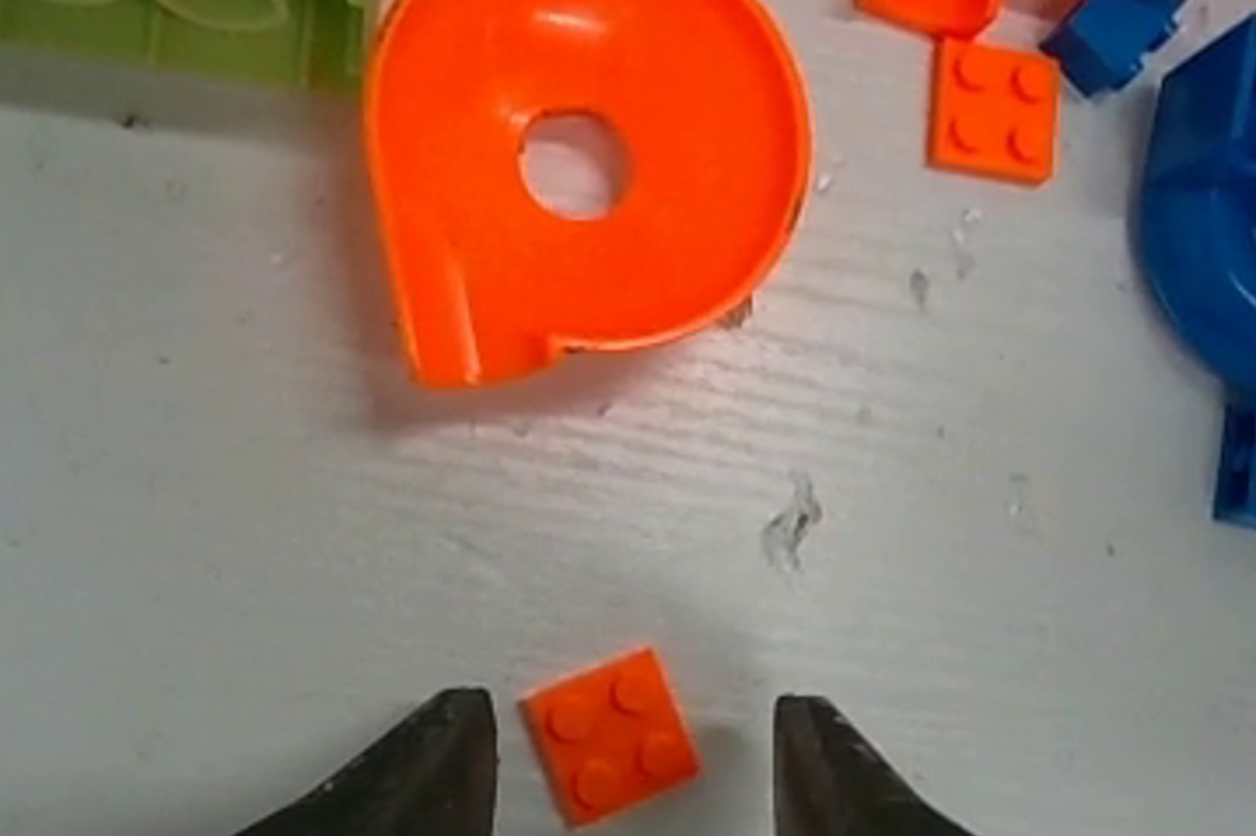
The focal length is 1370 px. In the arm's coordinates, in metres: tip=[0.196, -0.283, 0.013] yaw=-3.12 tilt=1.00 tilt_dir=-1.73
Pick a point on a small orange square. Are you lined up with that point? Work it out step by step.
Small orange square: at (614, 746)
Where the gripper would land if it went straight down: (638, 723)
Gap right in the image ≈ -0.003 m
Gap up in the image ≈ -0.003 m
Image right, in the arm's axes = (cos(yaw), sin(yaw)) = (cos(-3.12), sin(-3.12)) = (-1.000, -0.022)
Image up, in the arm's axes = (-sin(yaw), cos(yaw)) = (0.022, -1.000)
Move = gap right × image right + gap up × image up = -0.003 × (-1.000, -0.022) + (-0.003) × (0.022, -1.000) = (0.003, 0.003) m
Target = tip + move = (0.196, -0.283) + (0.003, 0.003) = (0.199, -0.280) m
Distance to move = √(0.003² + 0.003²) = 0.004 m
Lined up (within 0.02 m)? 0.004 < 0.02, so yes
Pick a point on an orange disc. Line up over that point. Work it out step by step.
Orange disc: at (551, 12)
Where the gripper would land if it went straight down: (638, 723)
Gap right in the image ≈ -0.012 m
Gap up in the image ≈ 0.076 m
Image right, in the arm's axes = (cos(yaw), sin(yaw)) = (cos(-3.12), sin(-3.12)) = (-1.000, -0.022)
Image up, in the arm's axes = (-sin(yaw), cos(yaw)) = (0.022, -1.000)
Move = gap right × image right + gap up × image up = -0.012 × (-1.000, -0.022) + 0.076 × (0.022, -1.000) = (0.014, -0.076) m
Target = tip + move = (0.196, -0.283) + (0.014, -0.076) = (0.210, -0.359) m
Distance to move = √(0.014² + (-0.076)²) = 0.077 m
Already lined up (within 0.02 m)? 0.077 ≥ 0.02, so no
